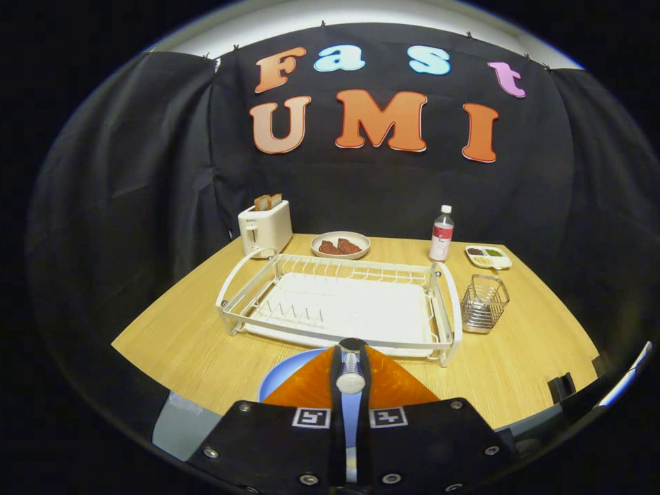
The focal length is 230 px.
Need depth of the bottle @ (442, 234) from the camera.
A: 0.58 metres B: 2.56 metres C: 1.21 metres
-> A
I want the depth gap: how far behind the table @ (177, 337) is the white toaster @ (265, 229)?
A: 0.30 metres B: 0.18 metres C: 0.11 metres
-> A
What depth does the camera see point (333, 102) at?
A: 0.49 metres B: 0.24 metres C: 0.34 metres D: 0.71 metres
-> D
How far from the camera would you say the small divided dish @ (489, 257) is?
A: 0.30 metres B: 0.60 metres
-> B
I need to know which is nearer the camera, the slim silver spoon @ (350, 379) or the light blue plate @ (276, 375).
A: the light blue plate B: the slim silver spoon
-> B
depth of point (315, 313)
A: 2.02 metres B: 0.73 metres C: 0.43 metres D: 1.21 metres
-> C
